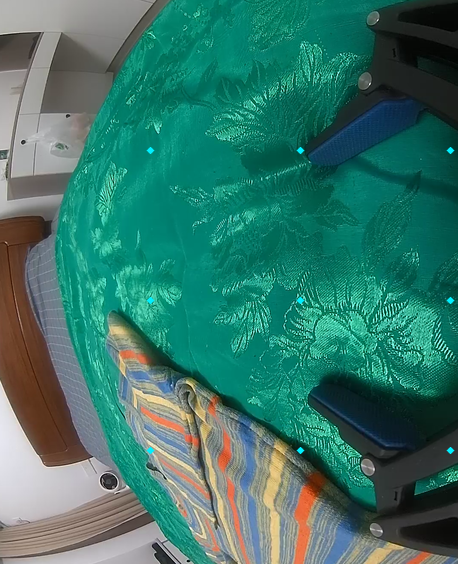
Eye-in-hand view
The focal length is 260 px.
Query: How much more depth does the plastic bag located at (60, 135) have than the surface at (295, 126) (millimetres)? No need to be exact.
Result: 999 millimeters farther.
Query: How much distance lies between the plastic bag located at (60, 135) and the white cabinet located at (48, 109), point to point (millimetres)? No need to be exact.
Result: About 305 millimeters apart.
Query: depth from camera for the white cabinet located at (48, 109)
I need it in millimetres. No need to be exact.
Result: The white cabinet located at (48, 109) sits about 1081 millimeters away.
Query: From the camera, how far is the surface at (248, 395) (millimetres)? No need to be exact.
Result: Close to 139 millimeters.
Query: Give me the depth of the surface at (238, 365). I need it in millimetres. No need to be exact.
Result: Roughly 142 millimeters from the viewpoint.
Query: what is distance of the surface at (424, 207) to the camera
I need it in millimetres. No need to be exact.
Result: It's about 63 millimeters away.
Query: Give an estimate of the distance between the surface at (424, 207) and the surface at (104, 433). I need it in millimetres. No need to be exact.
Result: I get 1270 millimeters.
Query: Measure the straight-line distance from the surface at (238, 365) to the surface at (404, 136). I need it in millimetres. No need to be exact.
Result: Around 133 millimeters.
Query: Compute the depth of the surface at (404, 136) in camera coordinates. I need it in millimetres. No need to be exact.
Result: It's about 61 millimeters away.
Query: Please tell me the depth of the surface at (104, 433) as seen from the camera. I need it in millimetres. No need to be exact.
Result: Close to 934 millimeters.
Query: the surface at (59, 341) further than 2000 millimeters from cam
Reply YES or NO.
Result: NO
